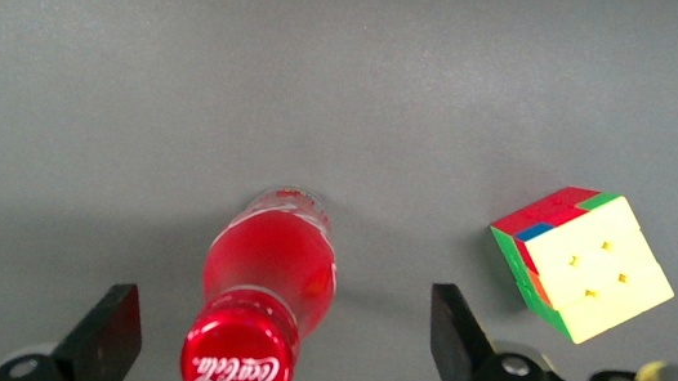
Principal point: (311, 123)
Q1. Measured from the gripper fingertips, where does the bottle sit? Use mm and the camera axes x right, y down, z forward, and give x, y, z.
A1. -4, -7, -27

